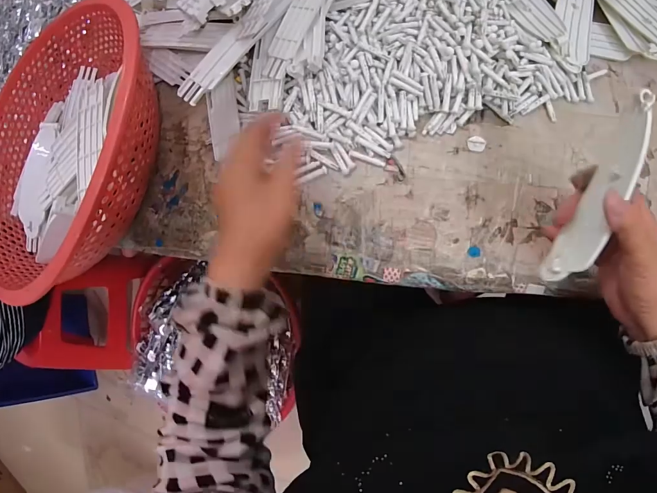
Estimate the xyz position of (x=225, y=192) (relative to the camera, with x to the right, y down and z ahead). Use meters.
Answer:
(-0.087, -0.043, 0.319)

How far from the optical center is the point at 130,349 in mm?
1004

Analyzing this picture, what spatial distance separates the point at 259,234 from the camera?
30.7 cm

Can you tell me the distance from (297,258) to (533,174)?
0.826ft

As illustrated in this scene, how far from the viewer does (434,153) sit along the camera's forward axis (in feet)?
1.232

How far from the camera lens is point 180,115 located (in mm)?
480

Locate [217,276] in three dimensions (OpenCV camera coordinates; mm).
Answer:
(-90, 24, 309)

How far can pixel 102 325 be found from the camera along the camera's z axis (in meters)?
1.410

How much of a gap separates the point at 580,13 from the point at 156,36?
0.532 m

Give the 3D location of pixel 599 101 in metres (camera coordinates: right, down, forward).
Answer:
(0.284, -0.157, 0.330)

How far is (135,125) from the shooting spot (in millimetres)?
368

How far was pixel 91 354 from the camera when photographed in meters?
0.929

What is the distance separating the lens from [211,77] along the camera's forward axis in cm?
38.3

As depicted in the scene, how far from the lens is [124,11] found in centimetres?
35.4
